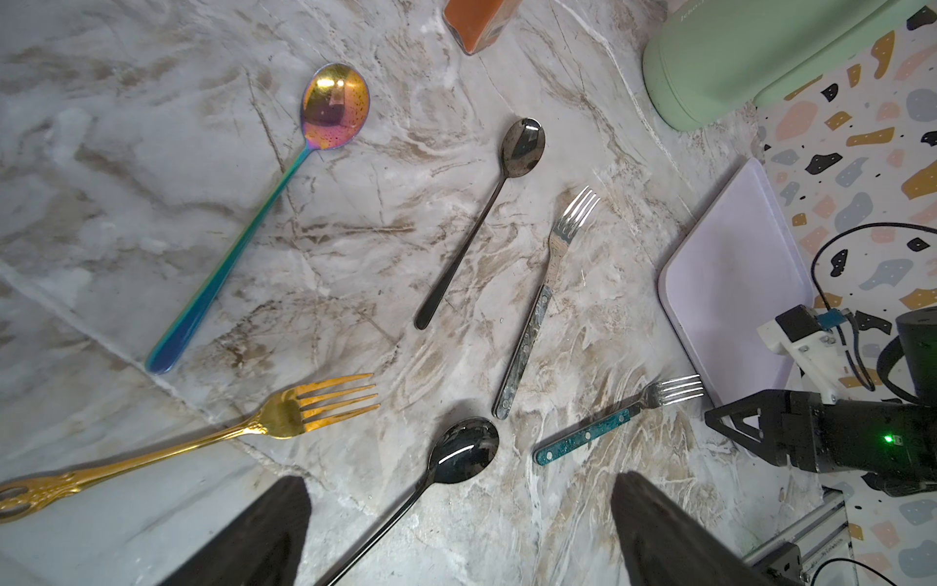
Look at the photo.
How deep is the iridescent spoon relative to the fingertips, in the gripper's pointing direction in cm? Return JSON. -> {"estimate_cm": 18.4}
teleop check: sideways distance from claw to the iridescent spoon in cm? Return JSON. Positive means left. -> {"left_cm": 8.2}
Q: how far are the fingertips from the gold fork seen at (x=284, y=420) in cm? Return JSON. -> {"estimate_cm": 14.3}
